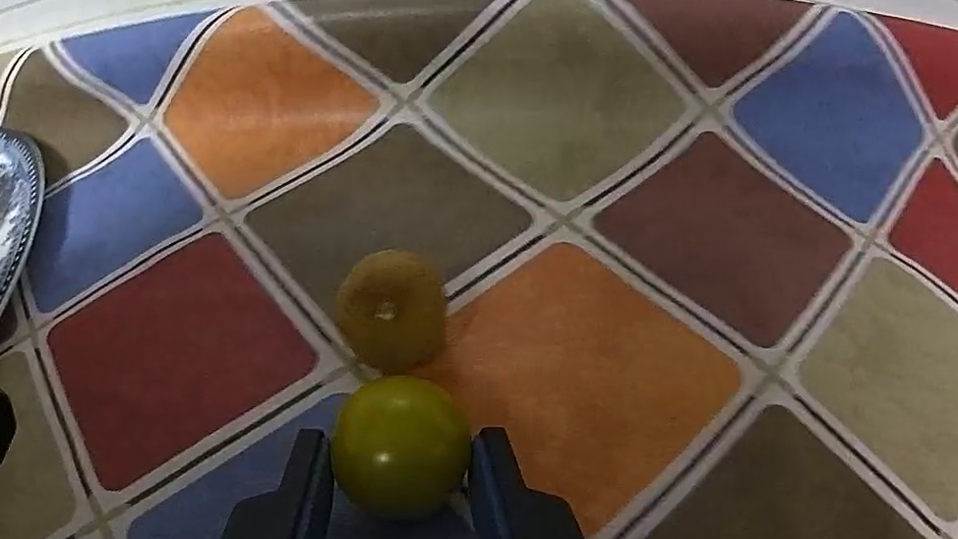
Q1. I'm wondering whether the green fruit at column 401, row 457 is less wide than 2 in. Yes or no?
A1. yes

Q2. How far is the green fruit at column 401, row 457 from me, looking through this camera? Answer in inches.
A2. 4.2 in from the camera.

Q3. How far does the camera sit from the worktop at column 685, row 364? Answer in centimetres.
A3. The camera is 14.1 cm from the worktop at column 685, row 364.

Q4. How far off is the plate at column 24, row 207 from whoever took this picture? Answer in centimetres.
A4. Depth: 19.9 cm.

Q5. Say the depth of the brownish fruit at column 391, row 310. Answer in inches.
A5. 5.4 in.

